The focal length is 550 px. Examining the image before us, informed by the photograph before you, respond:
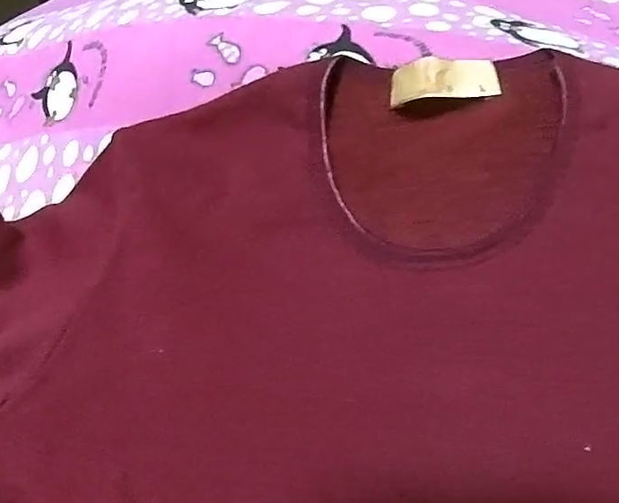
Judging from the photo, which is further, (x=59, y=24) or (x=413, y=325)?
(x=59, y=24)

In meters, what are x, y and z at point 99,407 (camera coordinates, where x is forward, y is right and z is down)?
(0.197, -0.084, 0.055)

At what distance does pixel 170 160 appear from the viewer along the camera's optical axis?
0.26 meters

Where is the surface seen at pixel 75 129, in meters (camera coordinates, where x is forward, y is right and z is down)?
(0.312, -0.145, -0.079)

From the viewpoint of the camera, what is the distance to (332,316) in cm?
19.8

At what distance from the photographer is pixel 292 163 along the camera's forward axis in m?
0.24

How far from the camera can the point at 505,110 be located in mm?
215

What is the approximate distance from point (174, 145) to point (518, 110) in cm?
15.8

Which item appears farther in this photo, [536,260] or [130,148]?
[130,148]

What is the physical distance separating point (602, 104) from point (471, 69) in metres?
0.06

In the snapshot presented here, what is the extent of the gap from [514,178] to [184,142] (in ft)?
0.50

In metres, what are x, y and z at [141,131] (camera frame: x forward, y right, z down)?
(0.271, -0.088, -0.063)

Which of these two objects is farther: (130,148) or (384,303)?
(130,148)

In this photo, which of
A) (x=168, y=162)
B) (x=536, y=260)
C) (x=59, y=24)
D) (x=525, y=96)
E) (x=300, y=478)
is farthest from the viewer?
(x=59, y=24)

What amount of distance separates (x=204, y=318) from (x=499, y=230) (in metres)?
0.12

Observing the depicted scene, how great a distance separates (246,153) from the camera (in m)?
0.25

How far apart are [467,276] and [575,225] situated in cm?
4.6

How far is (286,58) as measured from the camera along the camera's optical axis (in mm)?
273

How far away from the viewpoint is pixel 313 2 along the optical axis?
304 millimetres

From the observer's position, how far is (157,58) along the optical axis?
29.6 centimetres

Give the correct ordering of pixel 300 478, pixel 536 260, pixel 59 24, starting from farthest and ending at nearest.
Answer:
pixel 59 24 → pixel 536 260 → pixel 300 478

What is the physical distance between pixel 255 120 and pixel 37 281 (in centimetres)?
13.2

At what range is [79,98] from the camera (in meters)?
0.32
